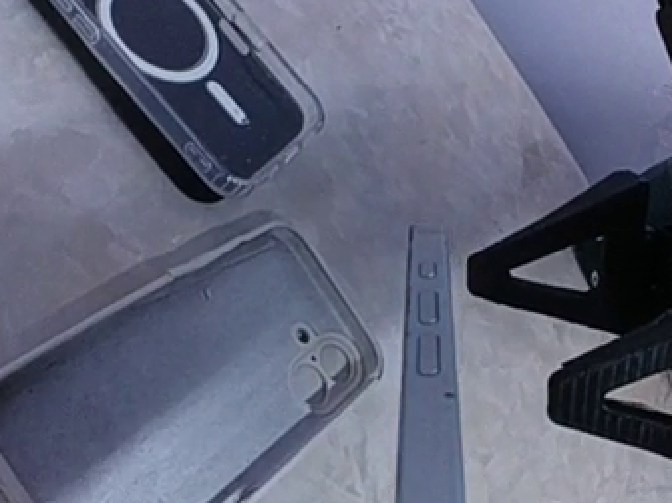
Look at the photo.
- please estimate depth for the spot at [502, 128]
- 46.3 cm
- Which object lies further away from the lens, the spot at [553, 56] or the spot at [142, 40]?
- The spot at [553, 56]
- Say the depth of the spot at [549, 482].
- 33.6 cm
